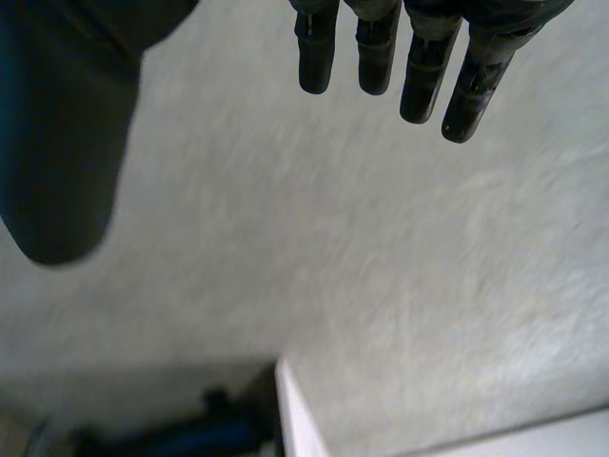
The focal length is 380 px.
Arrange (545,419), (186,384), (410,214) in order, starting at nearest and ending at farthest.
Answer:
1. (410,214)
2. (186,384)
3. (545,419)

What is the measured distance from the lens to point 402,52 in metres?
0.603

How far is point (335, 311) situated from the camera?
40.10 inches

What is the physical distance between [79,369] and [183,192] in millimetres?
674

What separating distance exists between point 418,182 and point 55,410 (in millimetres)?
1240

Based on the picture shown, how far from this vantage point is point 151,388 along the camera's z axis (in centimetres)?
113.1

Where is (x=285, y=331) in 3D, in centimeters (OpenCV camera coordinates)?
(-4.3, 29.6, 104.3)

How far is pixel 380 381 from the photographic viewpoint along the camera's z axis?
1314 millimetres

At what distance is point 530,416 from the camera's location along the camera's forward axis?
1.783m

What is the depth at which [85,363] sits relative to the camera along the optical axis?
1007 mm

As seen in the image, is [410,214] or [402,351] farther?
[402,351]

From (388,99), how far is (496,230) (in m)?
0.478

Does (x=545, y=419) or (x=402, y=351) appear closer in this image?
(x=402, y=351)

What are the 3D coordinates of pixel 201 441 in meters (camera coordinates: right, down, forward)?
(-0.331, 0.716, 1.233)

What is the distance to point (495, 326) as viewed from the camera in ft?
3.942

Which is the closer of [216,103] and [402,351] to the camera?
[216,103]

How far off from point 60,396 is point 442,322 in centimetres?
115.6

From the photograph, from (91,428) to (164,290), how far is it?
0.738 meters

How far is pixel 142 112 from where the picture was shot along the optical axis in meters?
0.608

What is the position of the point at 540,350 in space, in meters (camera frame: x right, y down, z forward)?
(0.877, 0.461, 1.364)

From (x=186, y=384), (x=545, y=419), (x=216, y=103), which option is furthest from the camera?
(x=545, y=419)

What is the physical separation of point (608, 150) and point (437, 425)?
1.348 metres

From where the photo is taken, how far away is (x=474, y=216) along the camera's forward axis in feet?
2.870
